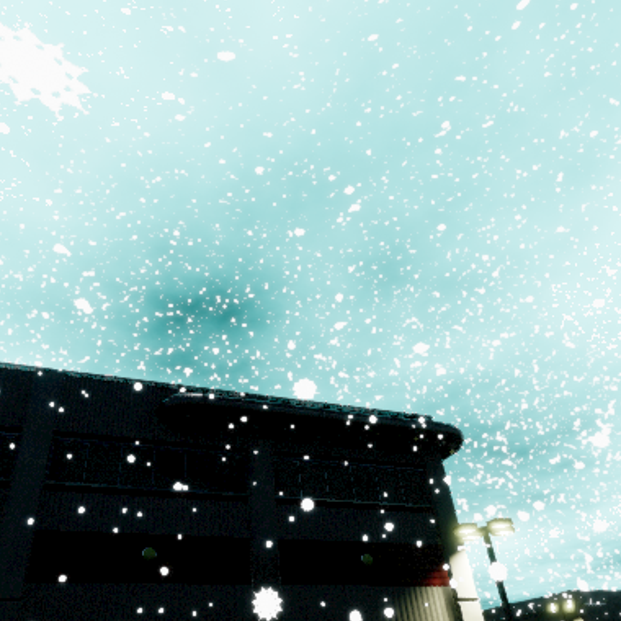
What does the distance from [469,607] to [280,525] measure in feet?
25.4

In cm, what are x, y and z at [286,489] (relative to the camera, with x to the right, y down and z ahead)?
(-101, 691, 1980)

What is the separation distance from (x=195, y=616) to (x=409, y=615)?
7.82 m

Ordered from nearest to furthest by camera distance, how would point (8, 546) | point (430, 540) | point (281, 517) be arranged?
point (8, 546) → point (281, 517) → point (430, 540)

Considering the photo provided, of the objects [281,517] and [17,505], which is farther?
[281,517]

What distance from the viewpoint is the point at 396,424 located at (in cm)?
2205

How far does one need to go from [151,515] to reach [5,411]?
614 cm

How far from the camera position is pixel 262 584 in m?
17.1

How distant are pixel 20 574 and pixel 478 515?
12.8 meters

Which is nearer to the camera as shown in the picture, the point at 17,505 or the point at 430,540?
the point at 17,505

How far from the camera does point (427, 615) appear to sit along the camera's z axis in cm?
1916

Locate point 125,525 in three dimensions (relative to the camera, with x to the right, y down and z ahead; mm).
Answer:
(-6146, 7112, 16457)

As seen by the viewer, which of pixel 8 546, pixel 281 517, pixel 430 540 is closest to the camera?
pixel 8 546

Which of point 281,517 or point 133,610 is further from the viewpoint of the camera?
point 281,517

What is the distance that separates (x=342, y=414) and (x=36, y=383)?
11.6 m

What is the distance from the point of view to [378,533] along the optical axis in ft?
66.4

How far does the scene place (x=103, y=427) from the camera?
1802 cm

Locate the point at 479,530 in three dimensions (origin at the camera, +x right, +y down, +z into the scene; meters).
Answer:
(6.50, 8.73, 21.15)

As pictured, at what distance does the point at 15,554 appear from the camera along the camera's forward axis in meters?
14.5

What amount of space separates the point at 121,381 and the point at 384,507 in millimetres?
11483

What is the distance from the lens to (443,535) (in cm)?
2119

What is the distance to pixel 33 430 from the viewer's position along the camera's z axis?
54.8 feet

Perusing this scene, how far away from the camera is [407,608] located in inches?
747
